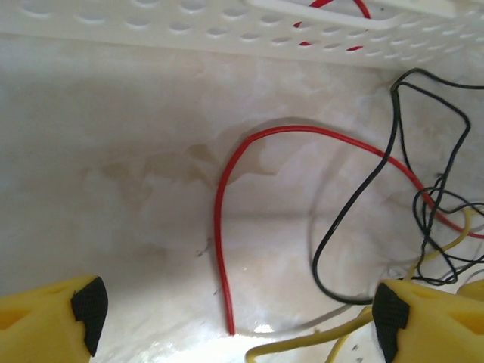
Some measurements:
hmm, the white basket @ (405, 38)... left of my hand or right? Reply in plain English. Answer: Measured against the claw, the white basket @ (405, 38) lies right.
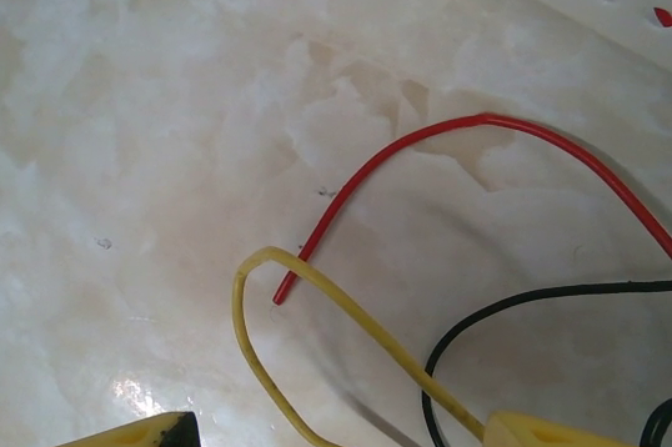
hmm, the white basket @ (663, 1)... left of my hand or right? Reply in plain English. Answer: Measured against the claw, the white basket @ (663, 1) lies right.
